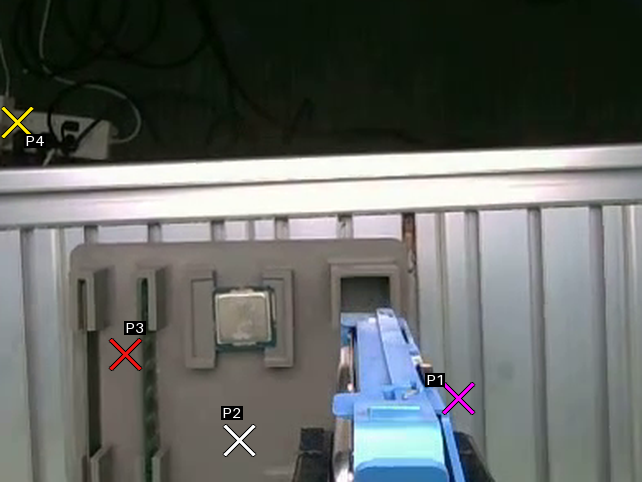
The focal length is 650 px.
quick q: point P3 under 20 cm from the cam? no
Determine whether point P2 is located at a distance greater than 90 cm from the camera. no
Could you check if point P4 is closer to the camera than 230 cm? yes
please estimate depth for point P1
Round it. 42 cm
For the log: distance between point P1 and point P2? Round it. 14 cm
